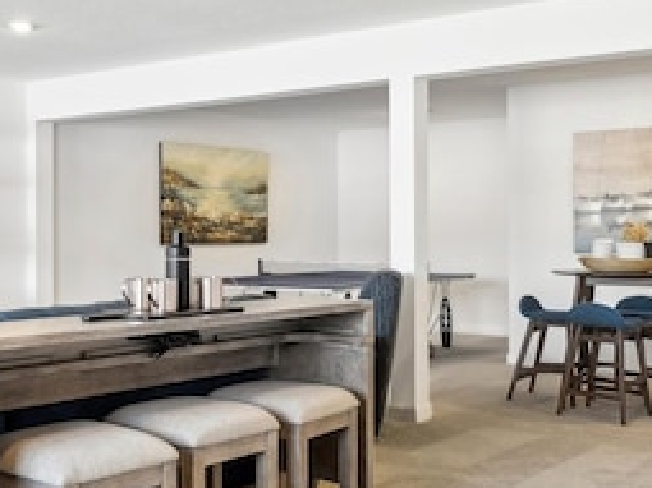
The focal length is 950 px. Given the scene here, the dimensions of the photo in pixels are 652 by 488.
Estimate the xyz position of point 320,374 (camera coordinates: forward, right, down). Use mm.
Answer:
(3588, -29, 484)

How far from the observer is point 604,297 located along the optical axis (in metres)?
7.60

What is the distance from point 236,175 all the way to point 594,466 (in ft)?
19.1

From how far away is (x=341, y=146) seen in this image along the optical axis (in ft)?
37.1

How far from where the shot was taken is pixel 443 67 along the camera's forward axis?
5.61 metres

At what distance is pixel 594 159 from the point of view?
25.5ft

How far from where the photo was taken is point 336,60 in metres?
6.02

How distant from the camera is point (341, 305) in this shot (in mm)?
3435

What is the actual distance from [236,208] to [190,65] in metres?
3.29

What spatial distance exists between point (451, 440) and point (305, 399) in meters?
2.25

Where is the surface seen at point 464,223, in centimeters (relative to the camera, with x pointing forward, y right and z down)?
(1053, 143, -22)

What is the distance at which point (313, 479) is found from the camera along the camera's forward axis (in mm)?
3881

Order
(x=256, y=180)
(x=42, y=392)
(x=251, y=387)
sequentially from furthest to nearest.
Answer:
(x=256, y=180)
(x=251, y=387)
(x=42, y=392)

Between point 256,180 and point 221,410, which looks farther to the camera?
point 256,180

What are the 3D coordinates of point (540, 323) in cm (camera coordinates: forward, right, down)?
(630, 132, 50)

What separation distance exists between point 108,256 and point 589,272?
4169 millimetres

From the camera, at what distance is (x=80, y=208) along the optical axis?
26.8 ft

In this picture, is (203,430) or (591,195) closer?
(203,430)

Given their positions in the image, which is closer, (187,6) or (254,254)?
(187,6)

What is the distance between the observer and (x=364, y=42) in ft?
19.3

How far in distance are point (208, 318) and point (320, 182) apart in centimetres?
826

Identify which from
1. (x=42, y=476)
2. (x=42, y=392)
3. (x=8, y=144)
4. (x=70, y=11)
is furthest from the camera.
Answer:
(x=8, y=144)

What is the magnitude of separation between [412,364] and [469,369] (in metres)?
2.22
